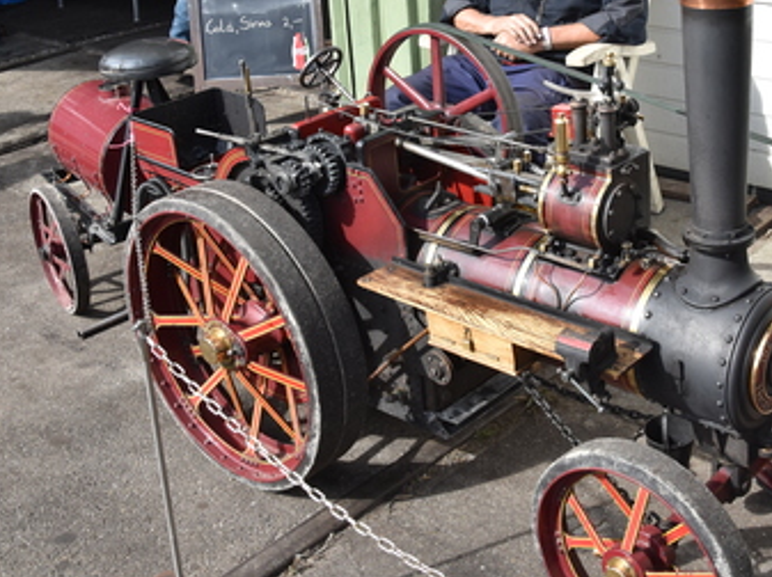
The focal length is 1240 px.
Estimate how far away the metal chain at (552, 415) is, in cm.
344.9
